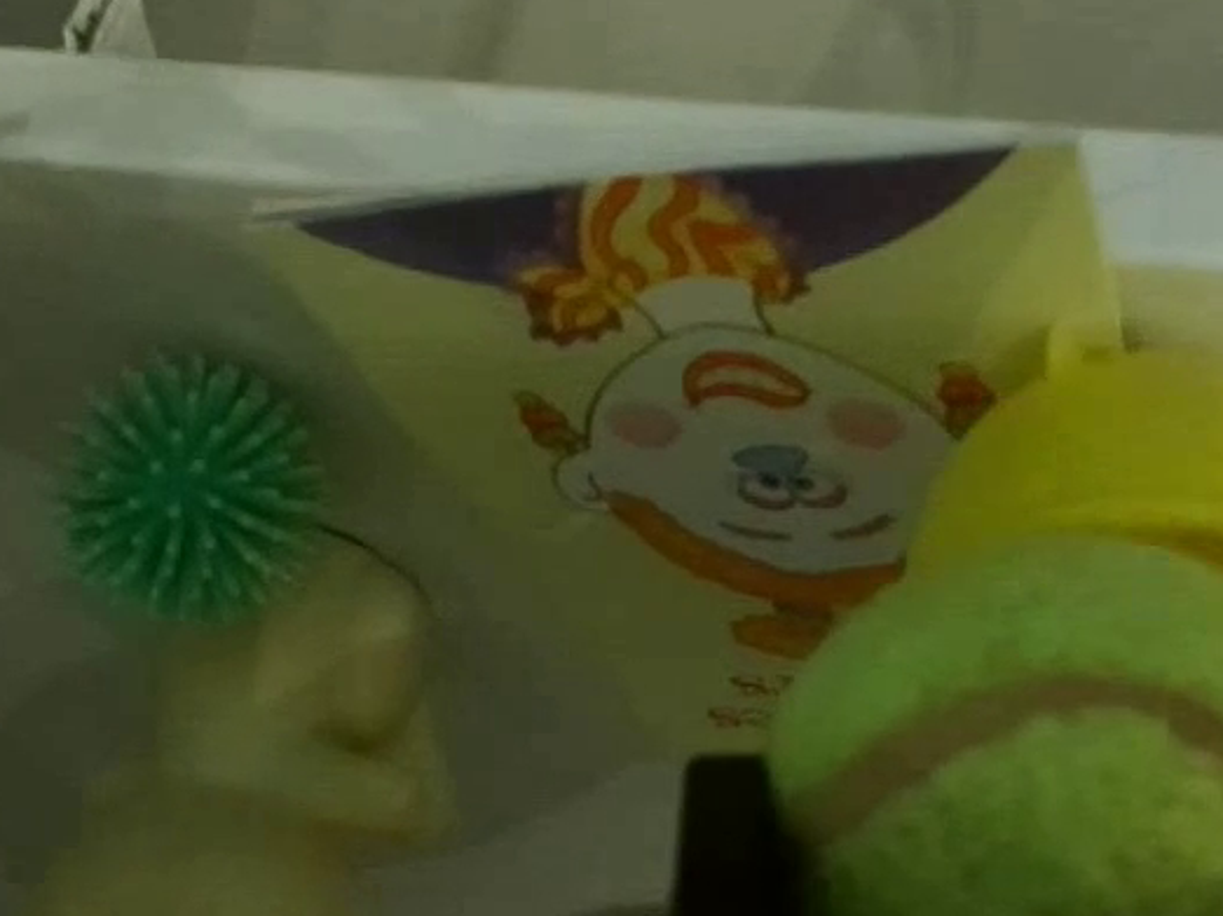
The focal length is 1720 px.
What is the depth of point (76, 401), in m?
0.26
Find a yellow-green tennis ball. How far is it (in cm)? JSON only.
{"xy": [1085, 907], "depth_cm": 14.1}
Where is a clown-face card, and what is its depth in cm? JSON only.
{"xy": [757, 439], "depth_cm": 22.9}
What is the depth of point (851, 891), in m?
0.15
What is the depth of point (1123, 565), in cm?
15.4
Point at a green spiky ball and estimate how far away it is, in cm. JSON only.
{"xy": [193, 488], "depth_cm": 24.0}
